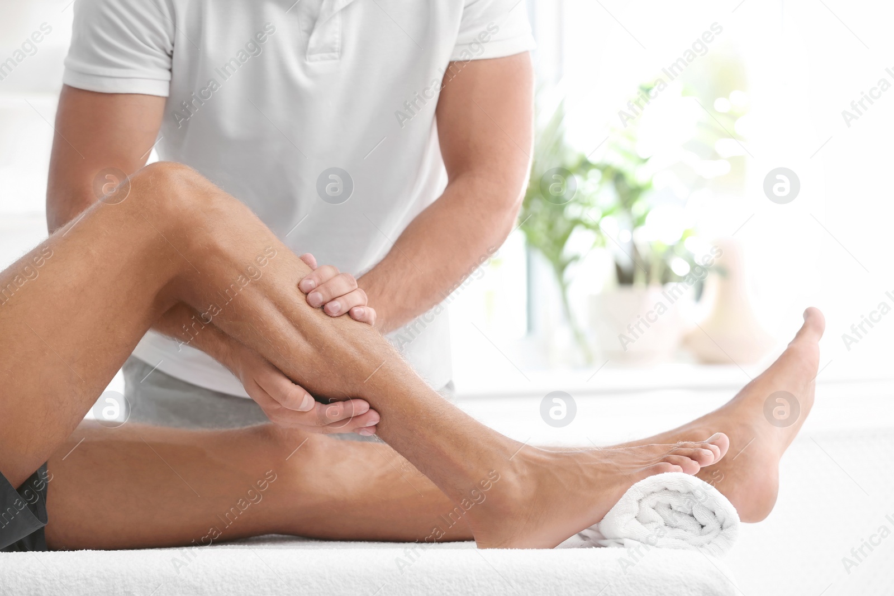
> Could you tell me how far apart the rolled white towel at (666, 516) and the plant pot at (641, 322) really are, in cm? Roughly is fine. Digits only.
115
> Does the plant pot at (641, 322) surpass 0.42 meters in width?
No.
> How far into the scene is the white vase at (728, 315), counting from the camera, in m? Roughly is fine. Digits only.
2.16
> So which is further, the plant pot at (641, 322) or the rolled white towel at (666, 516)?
plant pot
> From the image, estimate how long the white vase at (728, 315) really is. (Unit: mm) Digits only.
233
